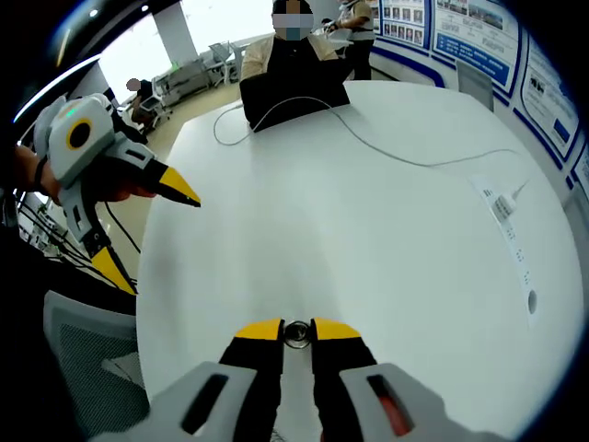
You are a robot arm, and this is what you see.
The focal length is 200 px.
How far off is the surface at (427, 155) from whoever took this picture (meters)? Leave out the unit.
0.260
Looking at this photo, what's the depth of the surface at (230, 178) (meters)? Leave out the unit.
0.283
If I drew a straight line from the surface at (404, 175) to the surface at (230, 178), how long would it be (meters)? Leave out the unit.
0.263
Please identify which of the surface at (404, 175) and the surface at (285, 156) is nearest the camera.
surface at (404, 175)
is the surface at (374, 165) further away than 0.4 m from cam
no
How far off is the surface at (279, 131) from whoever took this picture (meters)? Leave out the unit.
0.331
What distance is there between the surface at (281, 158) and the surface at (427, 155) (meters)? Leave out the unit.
0.249
